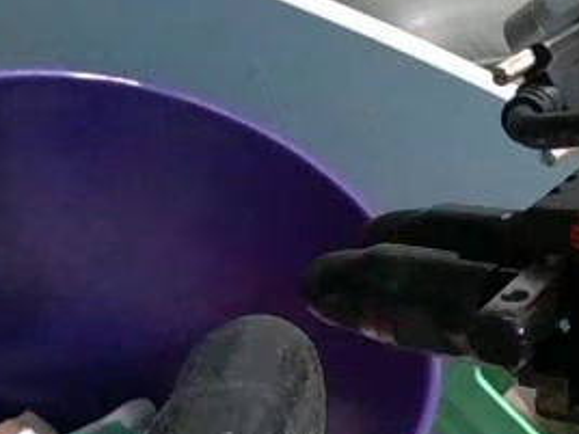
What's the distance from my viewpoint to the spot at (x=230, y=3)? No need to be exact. 51 cm
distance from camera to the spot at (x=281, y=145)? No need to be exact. 49 cm
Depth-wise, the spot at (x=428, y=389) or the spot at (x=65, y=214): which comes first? The spot at (x=428, y=389)
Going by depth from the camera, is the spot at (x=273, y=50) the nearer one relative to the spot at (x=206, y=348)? No
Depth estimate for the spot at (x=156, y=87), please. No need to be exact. 48 cm
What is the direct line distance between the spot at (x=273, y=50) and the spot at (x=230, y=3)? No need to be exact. 3 cm
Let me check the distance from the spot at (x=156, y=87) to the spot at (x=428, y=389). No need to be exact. 22 cm
